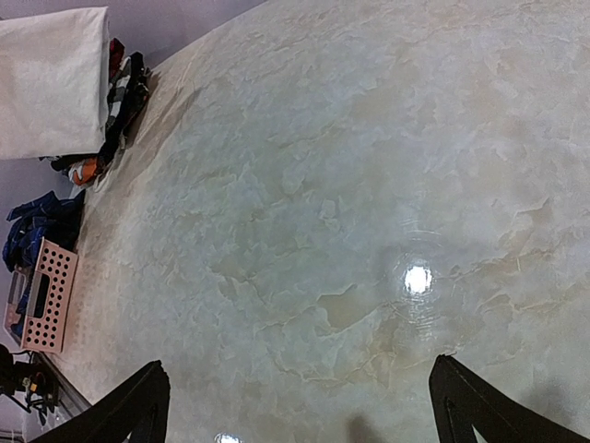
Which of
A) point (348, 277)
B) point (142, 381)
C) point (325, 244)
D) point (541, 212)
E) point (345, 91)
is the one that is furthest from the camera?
point (345, 91)

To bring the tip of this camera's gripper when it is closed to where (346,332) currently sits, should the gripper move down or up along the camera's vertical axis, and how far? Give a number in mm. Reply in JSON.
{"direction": "down", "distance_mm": 24}

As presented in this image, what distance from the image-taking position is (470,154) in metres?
0.20

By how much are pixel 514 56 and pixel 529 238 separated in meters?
0.17

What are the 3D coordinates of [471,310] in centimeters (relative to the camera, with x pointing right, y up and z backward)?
(10.6, -5.5, -16.6)

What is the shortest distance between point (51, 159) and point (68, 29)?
42.8cm

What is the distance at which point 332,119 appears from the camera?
0.28 metres

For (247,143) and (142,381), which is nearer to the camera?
(142,381)

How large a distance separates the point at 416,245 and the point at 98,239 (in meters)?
0.50

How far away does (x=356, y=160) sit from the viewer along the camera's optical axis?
25.1 cm

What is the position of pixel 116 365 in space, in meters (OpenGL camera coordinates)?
(-0.228, -0.184, -0.324)

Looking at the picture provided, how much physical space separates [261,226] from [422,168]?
14.5 centimetres

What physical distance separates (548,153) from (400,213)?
0.12 metres

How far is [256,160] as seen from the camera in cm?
31.5

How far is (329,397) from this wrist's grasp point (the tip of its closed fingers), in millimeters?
120

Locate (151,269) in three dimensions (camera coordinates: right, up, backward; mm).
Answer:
(-173, -58, -347)

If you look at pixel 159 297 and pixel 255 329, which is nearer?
pixel 255 329

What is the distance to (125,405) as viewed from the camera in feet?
0.21

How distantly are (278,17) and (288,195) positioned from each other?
331mm

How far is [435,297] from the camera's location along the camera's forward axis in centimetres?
18.1

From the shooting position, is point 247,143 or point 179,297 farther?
point 247,143

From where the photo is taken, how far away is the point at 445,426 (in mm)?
78

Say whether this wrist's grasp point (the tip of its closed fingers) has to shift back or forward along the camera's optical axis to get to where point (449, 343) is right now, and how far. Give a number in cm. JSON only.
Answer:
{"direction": "forward", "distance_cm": 7.2}

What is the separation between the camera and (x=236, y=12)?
537 millimetres

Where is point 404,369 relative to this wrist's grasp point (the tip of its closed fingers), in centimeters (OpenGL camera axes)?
(6.6, -4.0, -8.1)

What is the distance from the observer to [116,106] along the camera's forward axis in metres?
0.50

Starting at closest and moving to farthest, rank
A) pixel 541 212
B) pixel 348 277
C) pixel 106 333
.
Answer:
pixel 541 212, pixel 348 277, pixel 106 333
